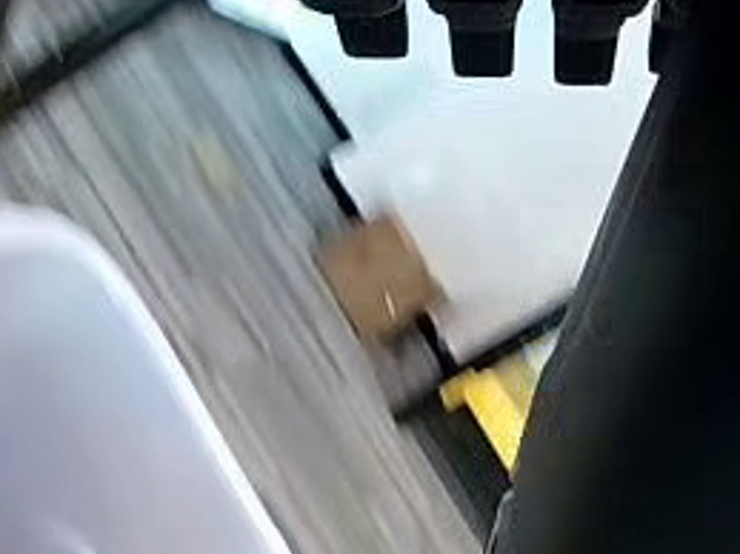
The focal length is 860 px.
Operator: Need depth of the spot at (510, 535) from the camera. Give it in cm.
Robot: Around 10.3 cm.
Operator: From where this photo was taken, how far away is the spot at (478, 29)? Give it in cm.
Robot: Its depth is about 16.9 cm.
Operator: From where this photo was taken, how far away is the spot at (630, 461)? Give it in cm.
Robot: Close to 7.9 cm.
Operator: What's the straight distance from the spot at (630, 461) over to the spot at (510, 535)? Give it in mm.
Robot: Around 28 mm, point to point.
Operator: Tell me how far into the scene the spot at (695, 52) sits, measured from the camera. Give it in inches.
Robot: The camera is 2.5 in from the spot at (695, 52).
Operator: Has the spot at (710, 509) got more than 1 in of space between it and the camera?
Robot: Yes
